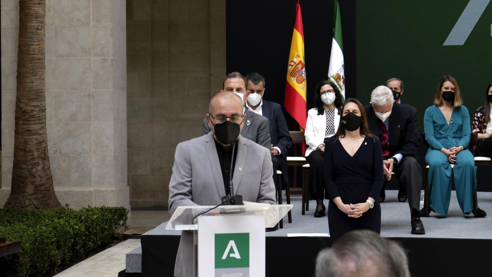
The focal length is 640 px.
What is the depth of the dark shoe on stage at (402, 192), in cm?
754.7
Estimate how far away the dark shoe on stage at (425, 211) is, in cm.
647.3
